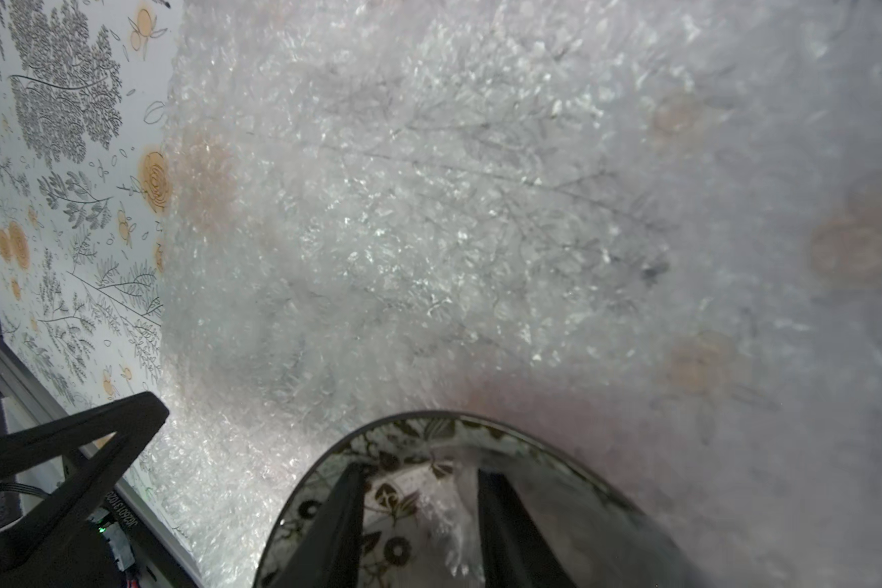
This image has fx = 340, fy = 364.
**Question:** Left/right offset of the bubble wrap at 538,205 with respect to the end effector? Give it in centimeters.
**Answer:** 3 right

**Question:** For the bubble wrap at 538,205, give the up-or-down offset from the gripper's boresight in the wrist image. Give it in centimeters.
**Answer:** 7 up

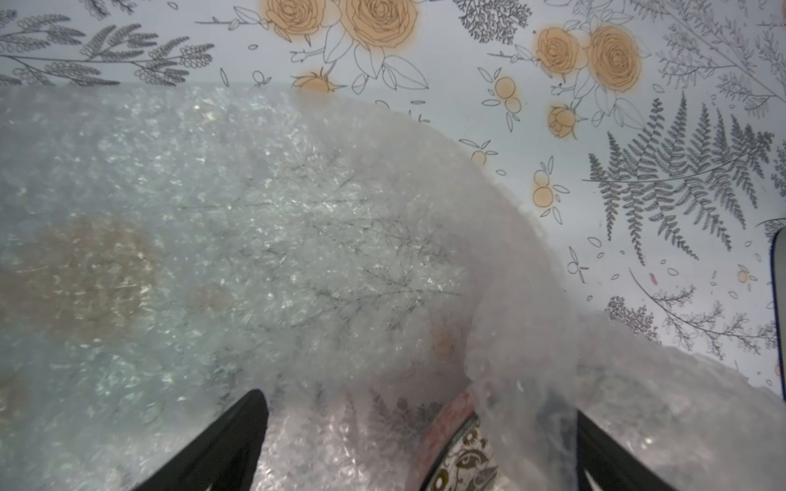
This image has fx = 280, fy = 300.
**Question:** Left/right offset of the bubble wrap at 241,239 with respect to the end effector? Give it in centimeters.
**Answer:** 7 left

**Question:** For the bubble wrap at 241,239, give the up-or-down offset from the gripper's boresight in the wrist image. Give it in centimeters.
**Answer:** 3 up

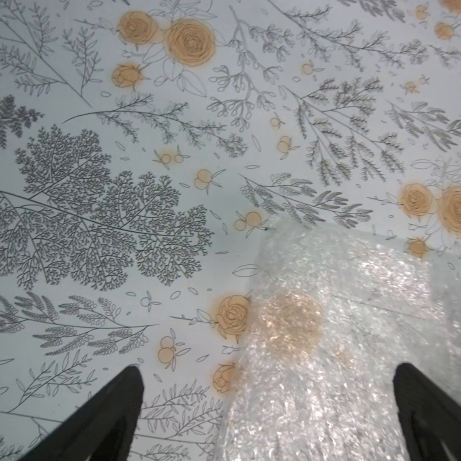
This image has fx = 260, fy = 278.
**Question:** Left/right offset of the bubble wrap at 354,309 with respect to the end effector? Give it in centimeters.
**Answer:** 7 right

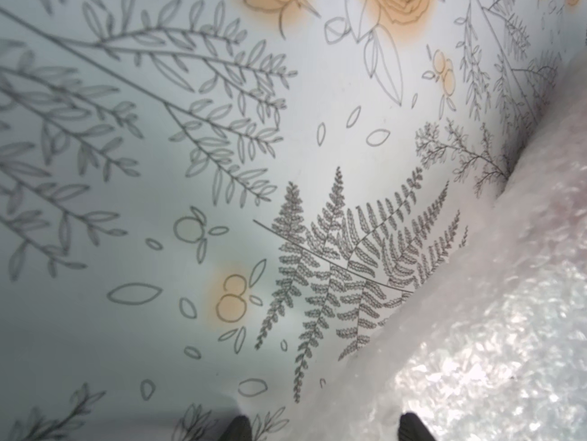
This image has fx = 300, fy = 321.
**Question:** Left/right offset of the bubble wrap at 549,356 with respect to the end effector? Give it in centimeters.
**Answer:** 9 right

